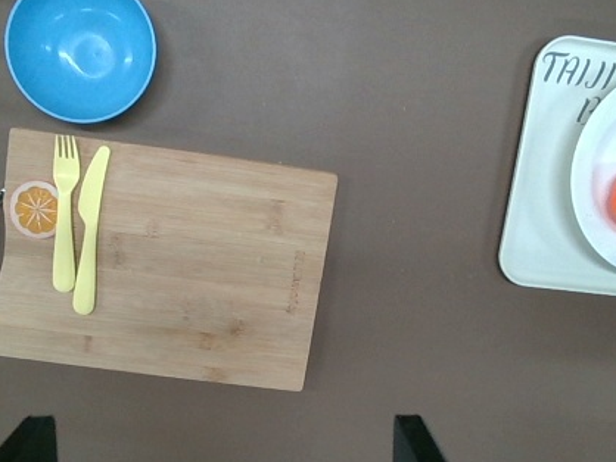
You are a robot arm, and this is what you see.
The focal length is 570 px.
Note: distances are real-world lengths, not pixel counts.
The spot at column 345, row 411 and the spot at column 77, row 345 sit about 0.302 meters from each other.
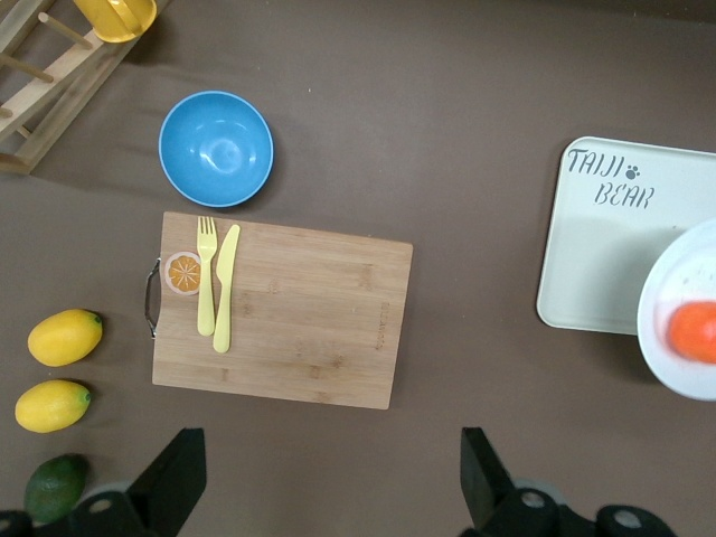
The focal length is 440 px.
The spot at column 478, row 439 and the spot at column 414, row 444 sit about 0.545 meters from each other.
